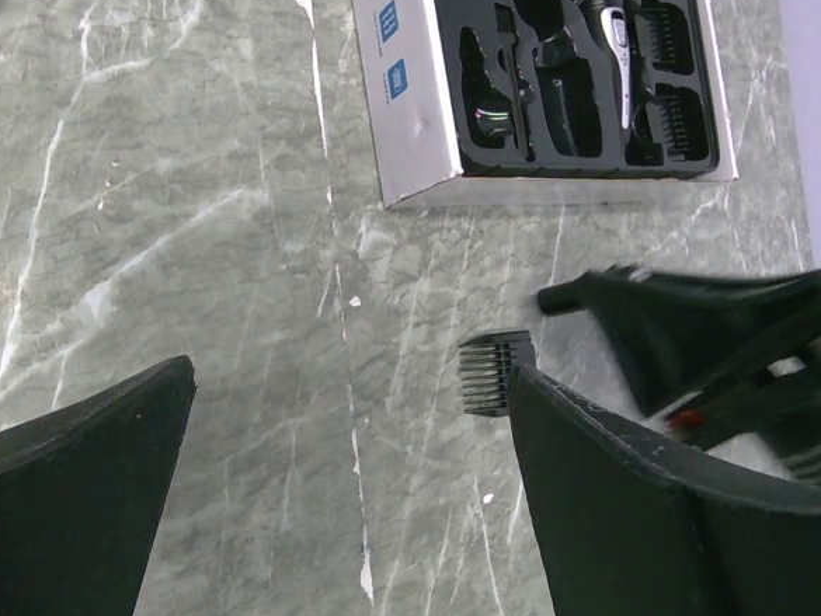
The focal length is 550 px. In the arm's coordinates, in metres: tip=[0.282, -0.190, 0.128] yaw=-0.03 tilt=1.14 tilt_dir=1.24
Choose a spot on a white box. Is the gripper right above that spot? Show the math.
White box: at (402, 52)
Going straight down, the gripper lands at: (217, 382)
Offset right in the picture ≈ 0.067 m
Offset up in the picture ≈ 0.162 m
Picture right, in the arm's axes = (cos(yaw), sin(yaw)) = (cos(-0.03), sin(-0.03)) = (1.000, -0.030)
Picture up, in the arm's axes = (-sin(yaw), cos(yaw)) = (0.030, 1.000)
Move = offset right · picture right + offset up · picture up = 0.067 · (1.000, -0.030) + 0.162 · (0.030, 1.000) = (0.072, 0.160) m
Target = tip + move = (0.282, -0.190) + (0.072, 0.160) = (0.354, -0.030) m
Length of the move = √(0.072² + 0.160²) = 0.175 m
Lined up (within 0.02 m)? 0.175 ≥ 0.02, so no
